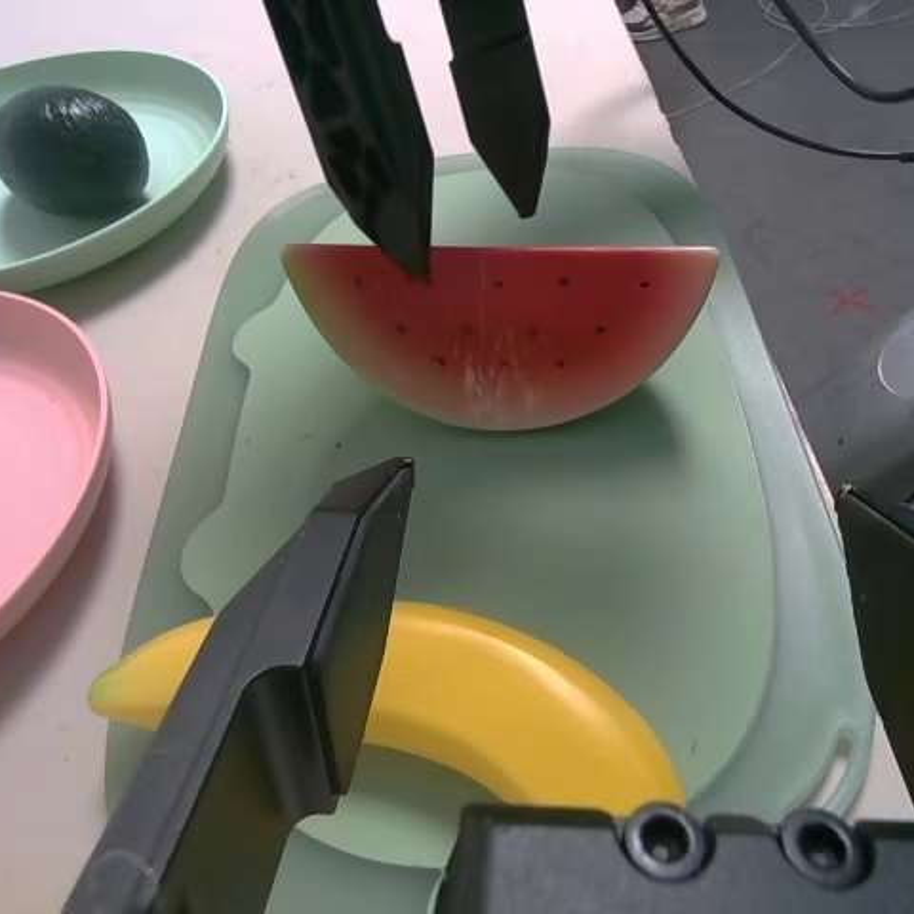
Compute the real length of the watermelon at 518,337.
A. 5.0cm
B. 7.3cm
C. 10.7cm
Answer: C
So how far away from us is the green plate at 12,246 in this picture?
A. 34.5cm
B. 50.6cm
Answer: A
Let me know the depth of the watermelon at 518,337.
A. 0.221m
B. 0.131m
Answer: A
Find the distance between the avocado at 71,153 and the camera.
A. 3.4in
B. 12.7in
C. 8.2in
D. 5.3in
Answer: B
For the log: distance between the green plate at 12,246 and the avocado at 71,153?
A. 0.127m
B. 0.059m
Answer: B
